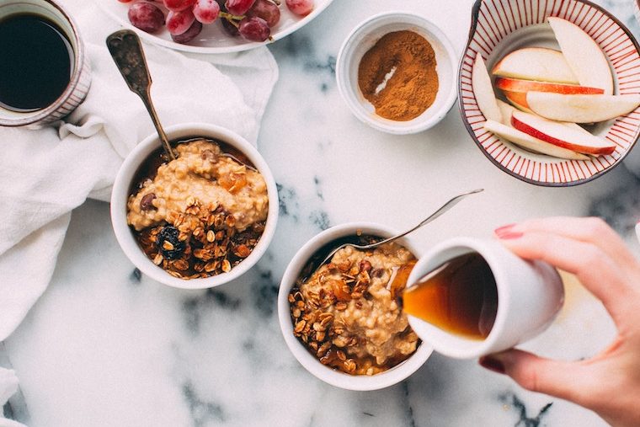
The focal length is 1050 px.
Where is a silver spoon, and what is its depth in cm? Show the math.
Position in the image: (371, 246)
Endpoints: (302, 269), (482, 190)
Span in the image = √((482 − 302)² + (269 − 190)²) = 197 px
Actual span ≈ 12.5 cm
Distance = focal length × actual span ÷ span in the image = 1050 × 12.5 ÷ 197 = 66.6 cm
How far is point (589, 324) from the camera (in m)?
0.70
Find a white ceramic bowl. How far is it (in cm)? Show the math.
Position in the image: (312, 359)
Endpoints: (317, 236), (364, 389)
Span in the image = √((364 − 317)² + (389 − 236)²) = 160 px
Actual span ≈ 10.0 cm
Distance = focal length × actual span ÷ span in the image = 1050 × 10.0 ÷ 160 = 65.6 cm
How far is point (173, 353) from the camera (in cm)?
71.0
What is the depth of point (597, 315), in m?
0.70
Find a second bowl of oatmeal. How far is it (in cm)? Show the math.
Position in the image: (194, 206)
Endpoints: (116, 233), (274, 181)
Span in the image = √((274 − 116)² + (233 − 181)²) = 166 px
Actual span ≈ 10.4 cm
Distance = focal length × actual span ÷ span in the image = 1050 × 10.4 ÷ 166 = 65.8 cm
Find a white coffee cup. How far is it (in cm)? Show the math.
Position in the image: (514, 298)
Endpoints: (409, 317), (562, 293)
Span in the image = √((562 − 409)² + (317 − 293)²) = 155 px
Actual span ≈ 7.8 cm
Distance = focal length × actual span ÷ span in the image = 1050 × 7.8 ÷ 155 = 52.8 cm
